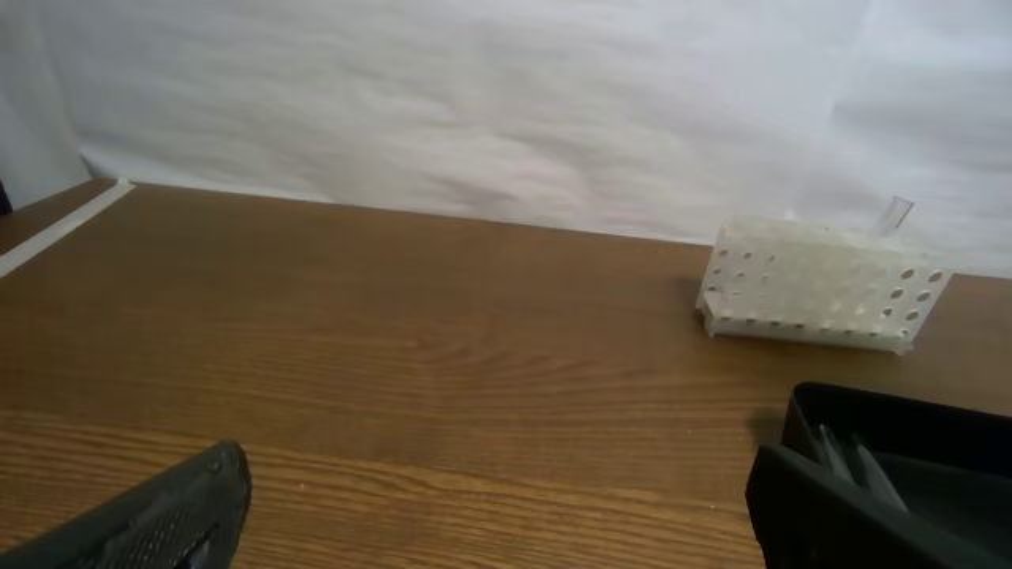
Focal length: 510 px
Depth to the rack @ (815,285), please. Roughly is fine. 44 centimetres
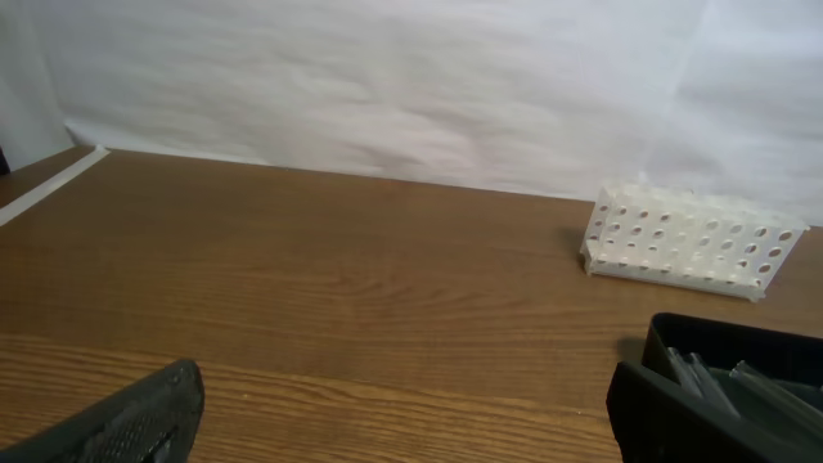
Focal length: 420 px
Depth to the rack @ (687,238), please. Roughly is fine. 44 centimetres
